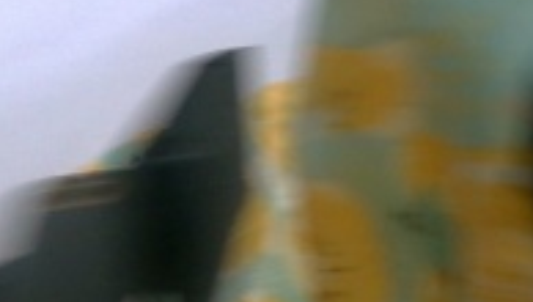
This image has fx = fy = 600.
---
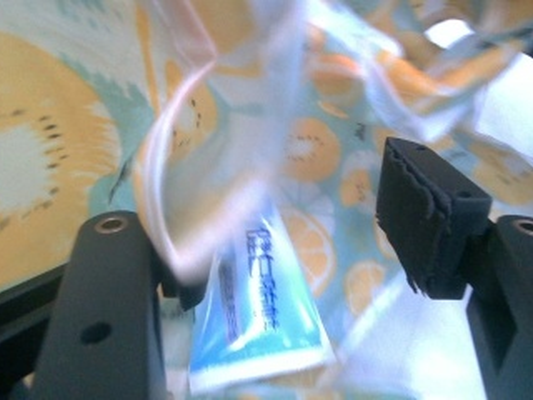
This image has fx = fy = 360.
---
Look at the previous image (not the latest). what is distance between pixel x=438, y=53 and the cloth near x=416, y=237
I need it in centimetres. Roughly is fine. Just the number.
3

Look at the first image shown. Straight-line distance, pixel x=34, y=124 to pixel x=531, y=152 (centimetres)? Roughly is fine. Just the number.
21

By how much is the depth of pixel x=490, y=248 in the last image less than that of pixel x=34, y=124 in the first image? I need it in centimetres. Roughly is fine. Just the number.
18

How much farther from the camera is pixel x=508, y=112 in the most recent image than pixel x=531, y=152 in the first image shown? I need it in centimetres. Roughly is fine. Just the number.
20

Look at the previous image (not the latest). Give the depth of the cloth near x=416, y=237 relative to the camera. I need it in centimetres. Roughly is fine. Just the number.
10

